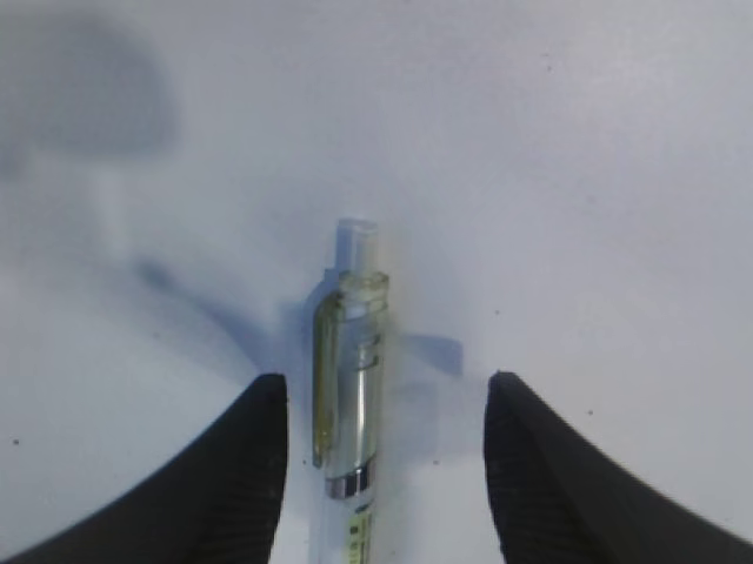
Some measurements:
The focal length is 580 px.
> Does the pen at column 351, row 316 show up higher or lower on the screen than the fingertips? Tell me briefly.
The pen at column 351, row 316 is higher in the picture.
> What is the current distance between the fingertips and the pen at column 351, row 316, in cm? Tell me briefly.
Looks like 2.2 centimeters.
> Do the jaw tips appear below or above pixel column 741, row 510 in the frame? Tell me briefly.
The jaw tips appear above pixel column 741, row 510 in the frame.
